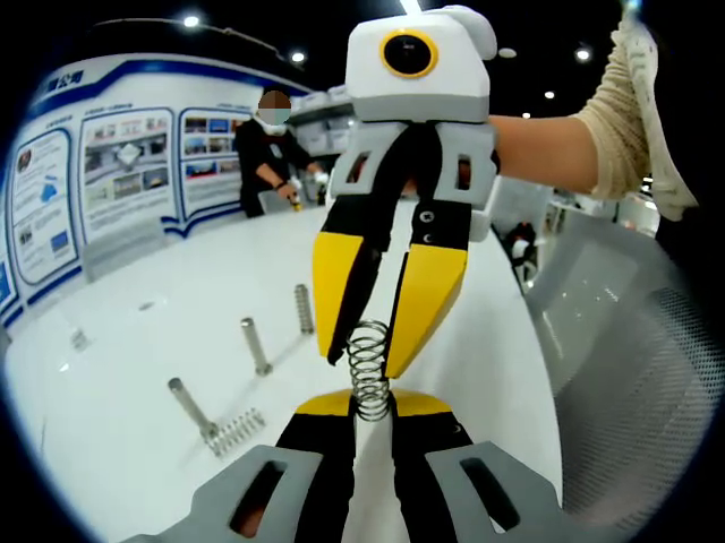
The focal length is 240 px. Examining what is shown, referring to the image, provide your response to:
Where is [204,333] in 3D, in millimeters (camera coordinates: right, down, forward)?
(-209, 71, 253)

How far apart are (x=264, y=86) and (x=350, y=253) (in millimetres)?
3204

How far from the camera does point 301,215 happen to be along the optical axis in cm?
110.0

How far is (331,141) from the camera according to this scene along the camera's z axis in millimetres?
2343

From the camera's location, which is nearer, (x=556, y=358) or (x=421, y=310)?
(x=421, y=310)

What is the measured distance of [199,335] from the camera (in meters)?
0.249

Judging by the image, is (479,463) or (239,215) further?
(239,215)

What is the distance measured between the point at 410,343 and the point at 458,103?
0.114 meters

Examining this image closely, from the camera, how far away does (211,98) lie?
1.486 metres

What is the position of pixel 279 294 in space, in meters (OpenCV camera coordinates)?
(-0.135, 0.026, 0.353)

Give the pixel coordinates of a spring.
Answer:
(369, 361)

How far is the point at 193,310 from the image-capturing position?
30.4 centimetres

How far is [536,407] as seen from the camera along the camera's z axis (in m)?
0.144

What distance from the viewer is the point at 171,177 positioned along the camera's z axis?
1434 millimetres

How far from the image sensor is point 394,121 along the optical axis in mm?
116

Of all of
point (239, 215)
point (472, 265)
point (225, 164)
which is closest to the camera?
point (472, 265)

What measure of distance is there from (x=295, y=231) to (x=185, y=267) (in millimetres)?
390

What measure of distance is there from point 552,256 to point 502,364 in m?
0.210
